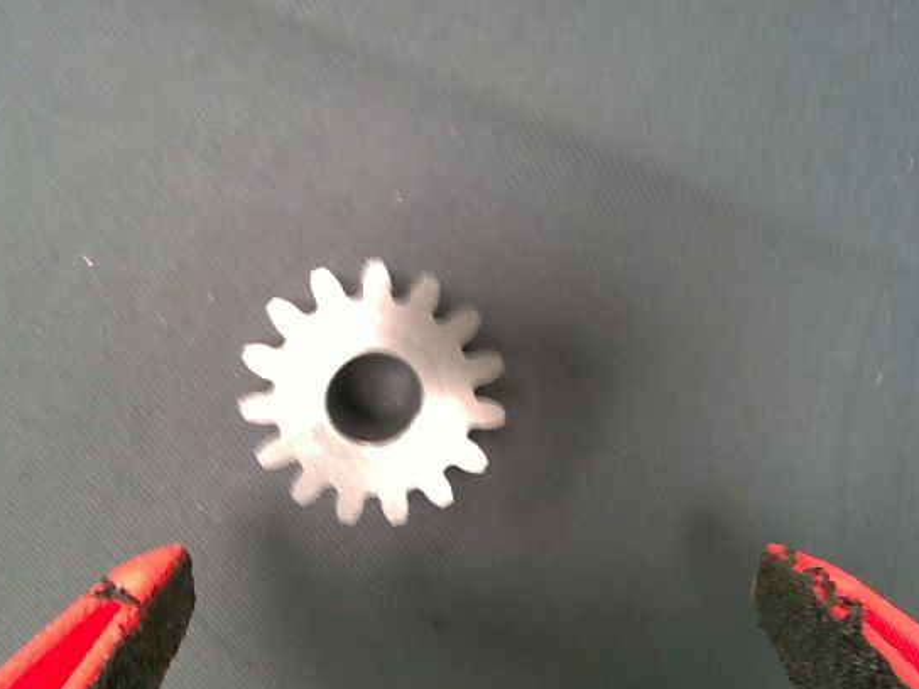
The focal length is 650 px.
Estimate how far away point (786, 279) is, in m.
0.139
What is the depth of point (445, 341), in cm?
11.1
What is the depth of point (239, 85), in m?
0.124
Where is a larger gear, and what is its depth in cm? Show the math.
Pixel: (348, 328)
Edges: (369, 496), (377, 260)
Size in pixels = sqrt((377 - 369)**2 + (496 - 260)**2) = 236 px
True size ~ 4.1 cm
Depth = focal length * true size / size in pixels = 650 * 4.1 / 236 = 11.3 cm
